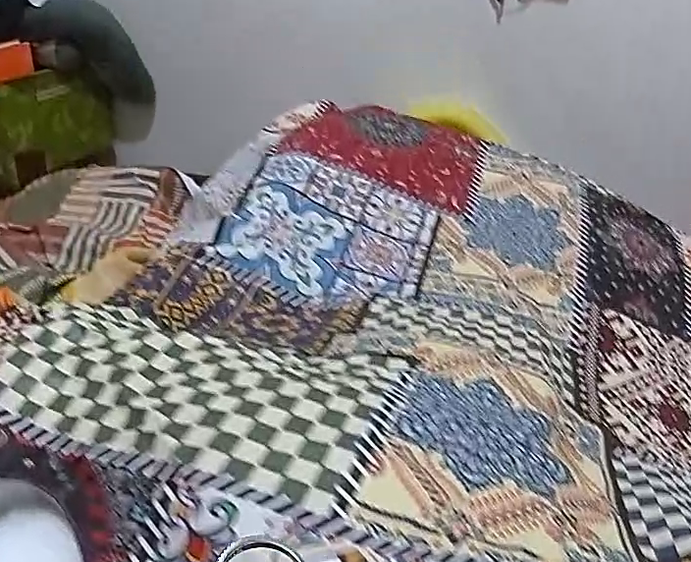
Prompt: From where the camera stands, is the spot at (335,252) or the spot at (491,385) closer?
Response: spot at (491,385)

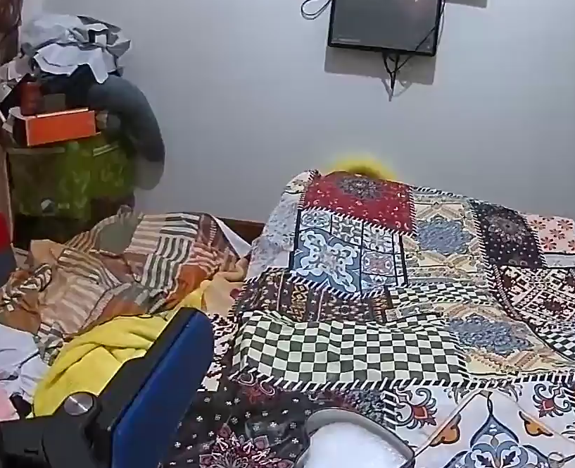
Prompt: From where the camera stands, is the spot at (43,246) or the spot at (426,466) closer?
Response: spot at (426,466)

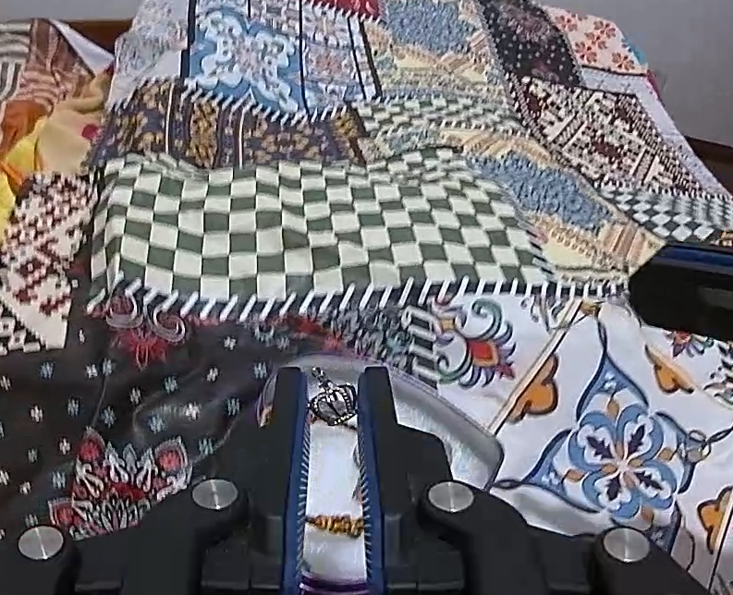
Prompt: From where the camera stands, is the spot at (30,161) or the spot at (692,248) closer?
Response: spot at (692,248)

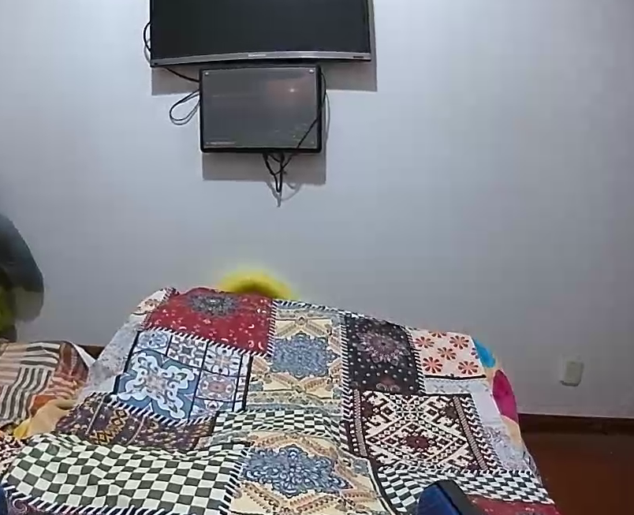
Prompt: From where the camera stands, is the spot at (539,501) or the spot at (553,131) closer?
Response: spot at (539,501)

